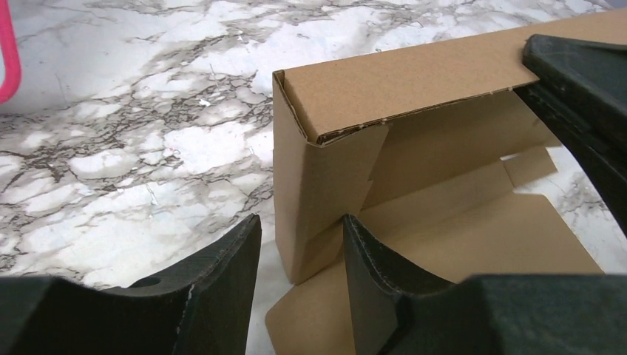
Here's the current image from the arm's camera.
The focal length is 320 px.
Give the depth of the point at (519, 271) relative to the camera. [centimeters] 22.5 cm.
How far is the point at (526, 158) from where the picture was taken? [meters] About 0.281 m from the camera.
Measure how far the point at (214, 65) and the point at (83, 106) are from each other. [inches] Straight line: 4.1 in.
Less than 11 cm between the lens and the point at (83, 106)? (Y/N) N.
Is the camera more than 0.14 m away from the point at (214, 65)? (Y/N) Y.
